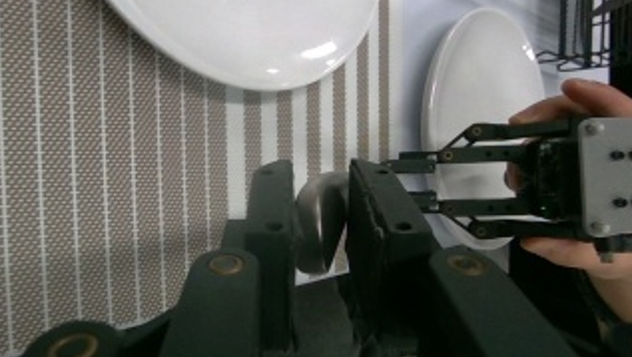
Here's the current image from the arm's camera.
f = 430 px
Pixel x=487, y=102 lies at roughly 40 cm from the camera.
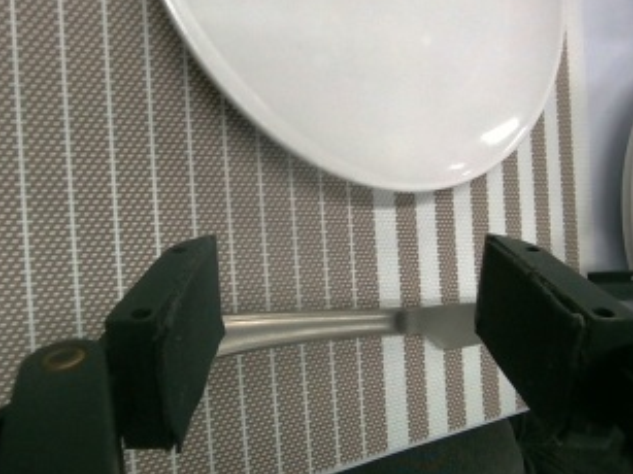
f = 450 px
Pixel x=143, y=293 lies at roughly 7 cm from the camera.
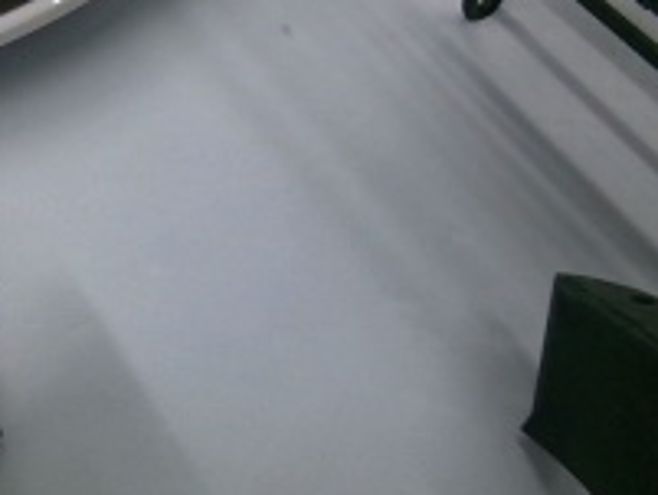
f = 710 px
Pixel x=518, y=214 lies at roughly 12 cm from the camera.
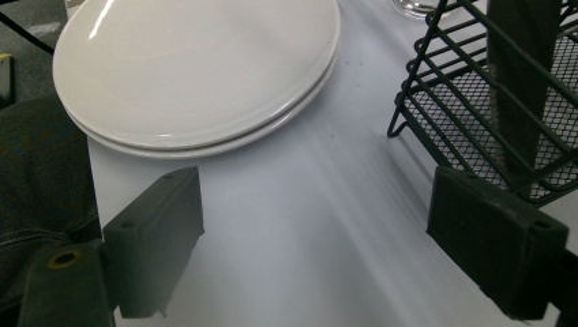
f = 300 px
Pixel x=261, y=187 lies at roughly 18 cm from the camera.
